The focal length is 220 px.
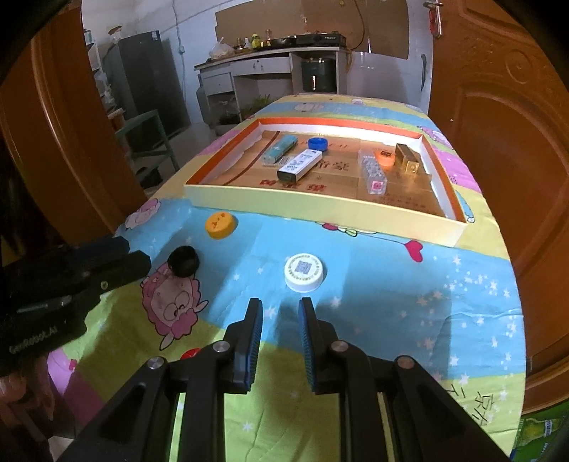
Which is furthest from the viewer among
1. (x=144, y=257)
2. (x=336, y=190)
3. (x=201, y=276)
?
(x=336, y=190)

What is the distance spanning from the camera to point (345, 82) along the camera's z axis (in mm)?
1335

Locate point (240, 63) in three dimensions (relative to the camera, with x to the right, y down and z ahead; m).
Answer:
(-0.320, -1.395, 1.186)

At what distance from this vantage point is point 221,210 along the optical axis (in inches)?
9.31

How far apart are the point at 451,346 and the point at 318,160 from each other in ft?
0.848

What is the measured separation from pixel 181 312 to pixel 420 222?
0.220 m

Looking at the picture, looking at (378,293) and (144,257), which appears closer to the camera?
(144,257)

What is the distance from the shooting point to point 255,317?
0.335 ft

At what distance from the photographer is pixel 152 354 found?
0.456 feet

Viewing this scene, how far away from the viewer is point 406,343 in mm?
126

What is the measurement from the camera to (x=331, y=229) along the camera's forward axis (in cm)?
20.0

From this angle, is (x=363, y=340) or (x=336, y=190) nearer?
(x=363, y=340)

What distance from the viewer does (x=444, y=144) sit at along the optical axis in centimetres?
32.4

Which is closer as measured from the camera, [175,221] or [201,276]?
[201,276]

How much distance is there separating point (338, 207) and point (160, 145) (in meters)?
2.667

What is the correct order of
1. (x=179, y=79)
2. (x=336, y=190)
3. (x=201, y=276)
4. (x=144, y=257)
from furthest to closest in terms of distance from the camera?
(x=179, y=79) > (x=336, y=190) > (x=201, y=276) > (x=144, y=257)

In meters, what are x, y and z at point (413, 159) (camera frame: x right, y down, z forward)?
(0.179, -0.122, 0.242)

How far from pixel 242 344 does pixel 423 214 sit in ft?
0.559

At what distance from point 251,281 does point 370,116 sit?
0.487m

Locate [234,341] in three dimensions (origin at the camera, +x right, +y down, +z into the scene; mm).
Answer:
(-20, 39, 84)

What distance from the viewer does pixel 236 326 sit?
94 mm

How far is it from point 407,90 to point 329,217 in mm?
1974

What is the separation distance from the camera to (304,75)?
49.00 inches
